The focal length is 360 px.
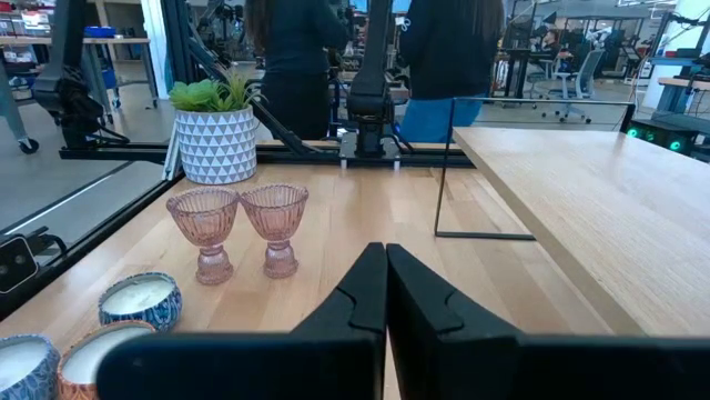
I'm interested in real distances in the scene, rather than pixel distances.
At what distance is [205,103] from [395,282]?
0.604 m

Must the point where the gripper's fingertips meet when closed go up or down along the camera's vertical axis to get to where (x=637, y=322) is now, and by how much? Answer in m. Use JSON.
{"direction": "down", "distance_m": 0.026}

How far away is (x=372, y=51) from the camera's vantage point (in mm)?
684

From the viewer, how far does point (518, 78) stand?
4.569 metres

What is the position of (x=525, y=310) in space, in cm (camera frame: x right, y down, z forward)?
(16.8, 10.8, 35.3)

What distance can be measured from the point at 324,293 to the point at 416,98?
3.241ft

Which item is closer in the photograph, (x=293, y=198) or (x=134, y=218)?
(x=293, y=198)

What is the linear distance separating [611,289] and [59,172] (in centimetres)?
355.6

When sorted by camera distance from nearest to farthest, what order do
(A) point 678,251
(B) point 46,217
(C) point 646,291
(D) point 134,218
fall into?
(C) point 646,291 < (A) point 678,251 < (D) point 134,218 < (B) point 46,217

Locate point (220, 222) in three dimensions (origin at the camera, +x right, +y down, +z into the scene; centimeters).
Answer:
(-12.9, 2.2, 34.8)

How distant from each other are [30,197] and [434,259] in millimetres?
2956

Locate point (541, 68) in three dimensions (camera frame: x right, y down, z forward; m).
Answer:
(2.329, -1.632, 4.449)

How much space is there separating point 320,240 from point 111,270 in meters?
0.236

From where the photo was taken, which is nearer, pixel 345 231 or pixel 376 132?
pixel 345 231

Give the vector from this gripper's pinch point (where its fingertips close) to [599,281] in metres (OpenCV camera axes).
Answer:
(0.095, 0.017, 0.045)

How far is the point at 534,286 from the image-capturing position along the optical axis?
38.8 cm

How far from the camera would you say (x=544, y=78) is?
4.482m

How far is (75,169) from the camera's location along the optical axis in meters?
2.857

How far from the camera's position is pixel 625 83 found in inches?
165.46

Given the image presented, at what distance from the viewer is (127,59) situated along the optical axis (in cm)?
481.0

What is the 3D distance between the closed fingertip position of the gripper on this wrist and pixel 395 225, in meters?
0.403

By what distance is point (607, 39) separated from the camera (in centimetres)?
411.7

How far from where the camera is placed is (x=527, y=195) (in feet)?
0.783

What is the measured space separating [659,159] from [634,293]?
245mm

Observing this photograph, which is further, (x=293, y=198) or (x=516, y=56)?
(x=516, y=56)

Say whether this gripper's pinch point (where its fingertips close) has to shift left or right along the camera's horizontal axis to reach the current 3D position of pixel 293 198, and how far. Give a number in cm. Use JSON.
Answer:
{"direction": "left", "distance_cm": 7.6}

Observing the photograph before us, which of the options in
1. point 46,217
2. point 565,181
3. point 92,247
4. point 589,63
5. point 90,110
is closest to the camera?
point 565,181
